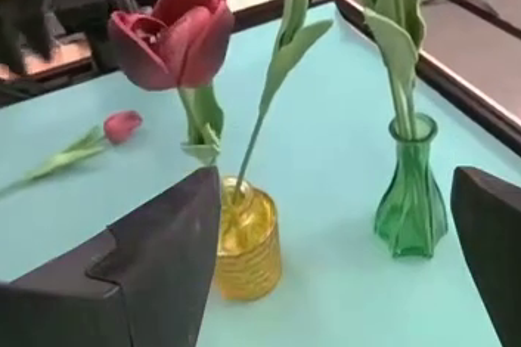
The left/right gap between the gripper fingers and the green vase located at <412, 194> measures 0.080 m right.
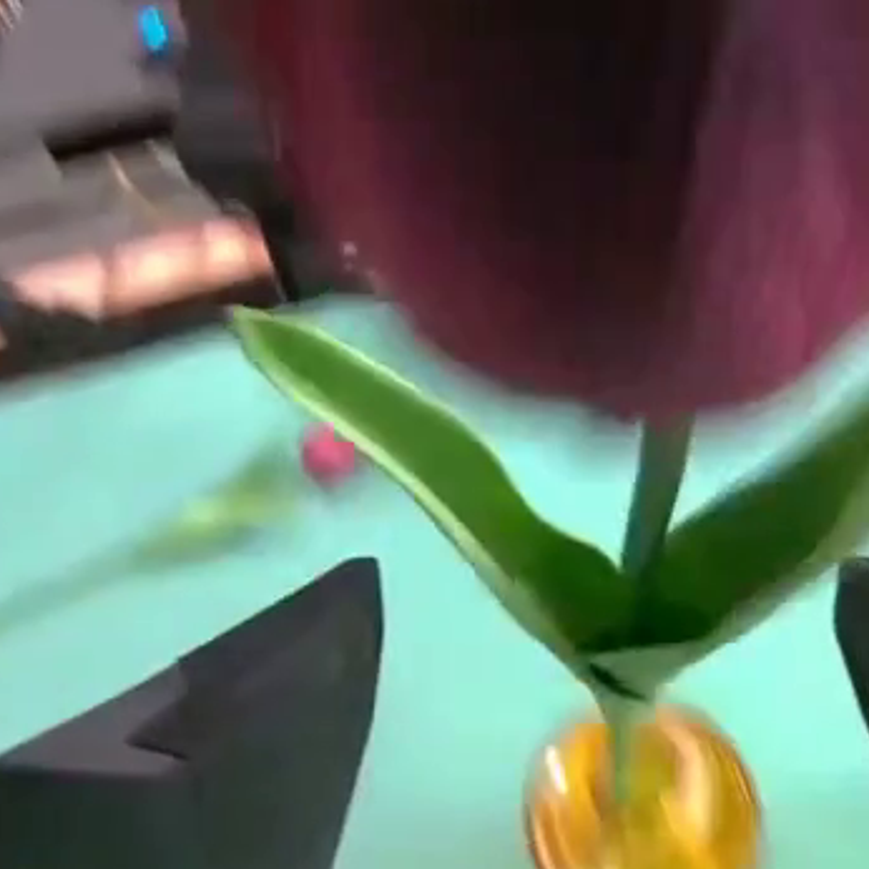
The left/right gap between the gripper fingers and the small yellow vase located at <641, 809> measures 0.015 m right.
